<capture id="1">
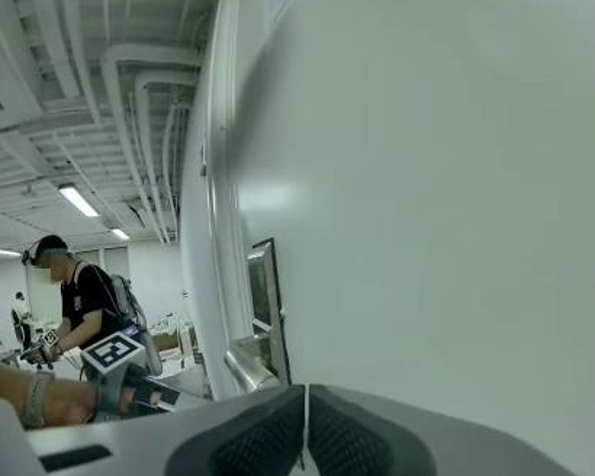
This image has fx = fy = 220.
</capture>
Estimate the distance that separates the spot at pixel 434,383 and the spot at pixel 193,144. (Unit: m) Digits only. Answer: 1.249
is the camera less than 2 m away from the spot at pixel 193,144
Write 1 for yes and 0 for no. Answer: 1
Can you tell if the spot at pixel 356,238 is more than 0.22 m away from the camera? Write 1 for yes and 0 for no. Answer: 0
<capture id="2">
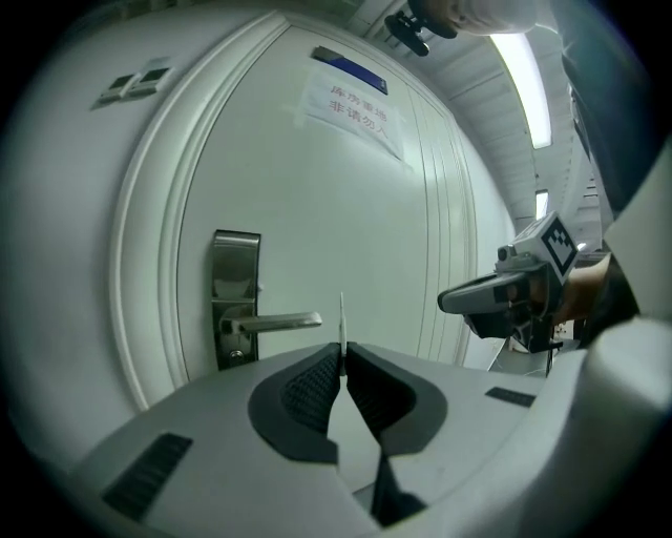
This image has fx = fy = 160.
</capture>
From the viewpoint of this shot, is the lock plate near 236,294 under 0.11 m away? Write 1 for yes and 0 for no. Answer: 0
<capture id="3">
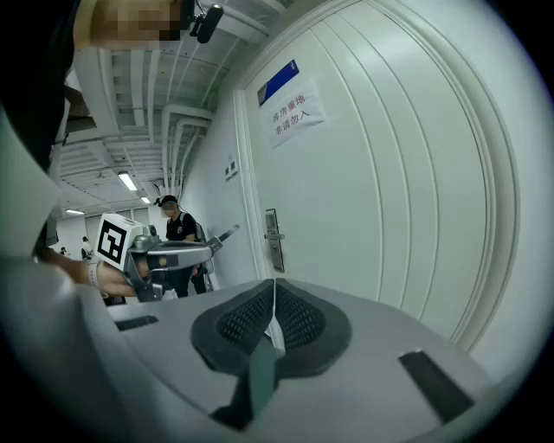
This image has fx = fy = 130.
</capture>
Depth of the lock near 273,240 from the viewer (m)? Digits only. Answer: 0.665
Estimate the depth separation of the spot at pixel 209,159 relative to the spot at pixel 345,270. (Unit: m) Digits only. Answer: 0.846
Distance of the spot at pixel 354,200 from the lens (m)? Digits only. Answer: 0.365
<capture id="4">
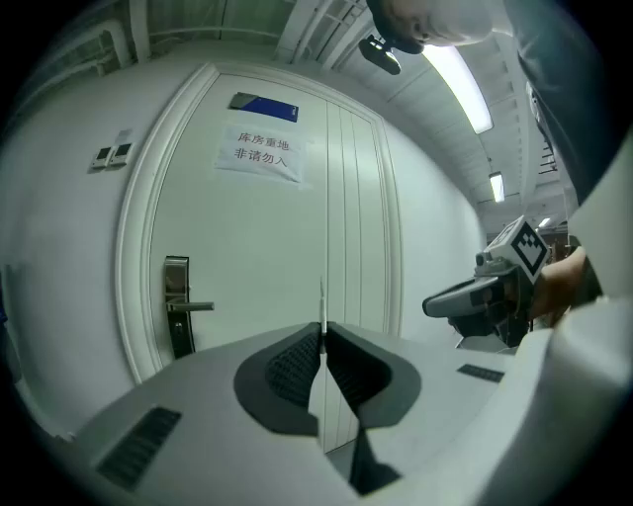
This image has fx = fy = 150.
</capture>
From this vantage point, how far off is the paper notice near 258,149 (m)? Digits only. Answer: 0.445
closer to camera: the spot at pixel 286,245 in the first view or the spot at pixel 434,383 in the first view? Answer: spot at pixel 434,383 in the first view
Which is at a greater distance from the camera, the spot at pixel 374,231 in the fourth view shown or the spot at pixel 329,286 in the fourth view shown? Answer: spot at pixel 374,231 in the fourth view shown
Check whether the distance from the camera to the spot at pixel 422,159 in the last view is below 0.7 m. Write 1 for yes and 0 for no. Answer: 0
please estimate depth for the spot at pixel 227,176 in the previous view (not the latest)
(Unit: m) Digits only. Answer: 0.946
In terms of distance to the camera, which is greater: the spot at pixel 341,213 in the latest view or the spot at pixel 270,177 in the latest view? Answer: spot at pixel 341,213 in the latest view
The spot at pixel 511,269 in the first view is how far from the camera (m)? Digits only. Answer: 0.060
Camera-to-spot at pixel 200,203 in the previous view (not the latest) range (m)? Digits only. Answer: 1.752
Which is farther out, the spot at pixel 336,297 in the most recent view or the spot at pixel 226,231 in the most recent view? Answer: spot at pixel 336,297 in the most recent view
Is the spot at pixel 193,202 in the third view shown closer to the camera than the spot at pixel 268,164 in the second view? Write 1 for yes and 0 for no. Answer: 0
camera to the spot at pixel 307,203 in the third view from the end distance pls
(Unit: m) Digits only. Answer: 0.274
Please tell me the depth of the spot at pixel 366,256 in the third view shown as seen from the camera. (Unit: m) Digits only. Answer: 0.356
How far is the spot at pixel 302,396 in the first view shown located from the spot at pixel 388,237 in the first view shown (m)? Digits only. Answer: 0.094
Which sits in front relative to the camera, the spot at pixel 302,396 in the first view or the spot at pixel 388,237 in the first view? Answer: spot at pixel 302,396 in the first view
